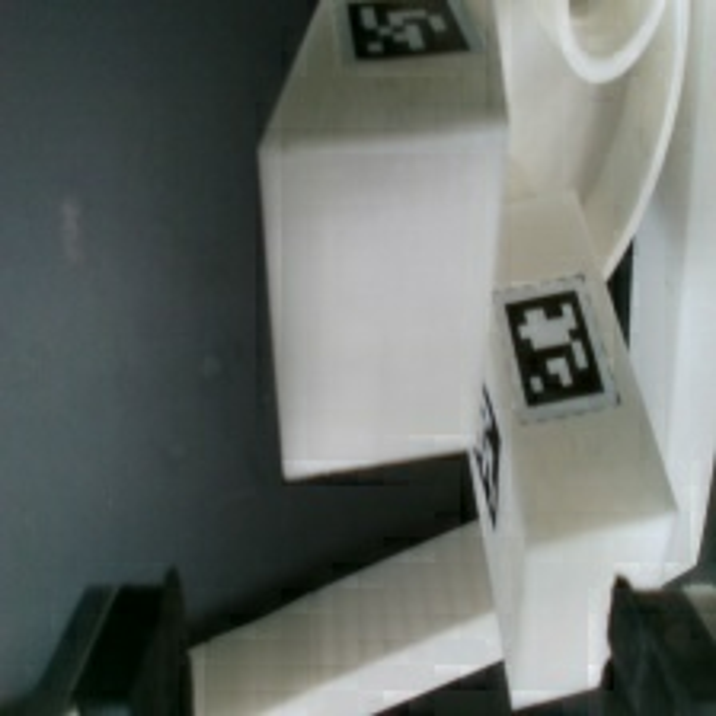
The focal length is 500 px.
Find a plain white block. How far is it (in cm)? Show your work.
Location: (381, 180)
Edge pixels: (266, 239), (493, 239)
Apparent span = 493 - 266 = 227 px
Real span ≈ 3.5 cm
Distance = focal length * real span / apparent span = 500 * 3.5 / 227 = 7.7 cm
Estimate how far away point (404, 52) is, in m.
0.088
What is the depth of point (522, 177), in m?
0.180
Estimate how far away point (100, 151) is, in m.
0.168
